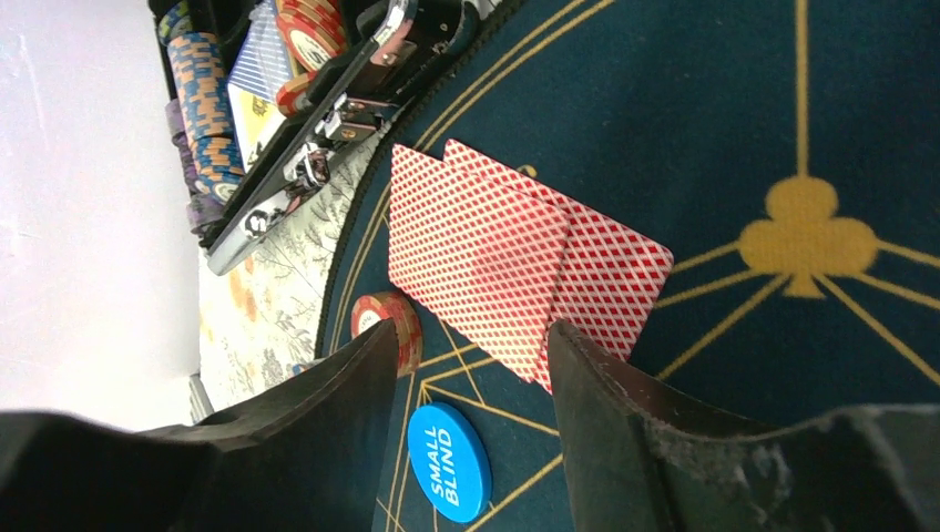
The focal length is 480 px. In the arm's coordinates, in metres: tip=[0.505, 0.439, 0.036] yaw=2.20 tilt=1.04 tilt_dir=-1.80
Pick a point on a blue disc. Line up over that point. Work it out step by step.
Blue disc: pixel (445, 448)
Going straight down, the gripper lands at: (515, 319)
Error right in the image ≈ -0.038 m
Error up in the image ≈ -0.062 m
Image right, in the arm's axes = (cos(yaw), sin(yaw)) = (cos(2.20), sin(2.20)) = (-0.589, 0.808)
Image up, in the arm's axes = (-sin(yaw), cos(yaw)) = (-0.808, -0.589)
Move = error right * image right + error up * image up = -0.038 * (-0.589, 0.808) + (-0.062) * (-0.808, -0.589) = (0.072, 0.006) m
Target = tip + move = (0.505, 0.439) + (0.072, 0.006) = (0.577, 0.445) m
Distance to move = sqrt(0.072^2 + 0.006^2) = 0.072 m
Lined up before the move (within 0.02 m)? 0.072 >= 0.02, so no
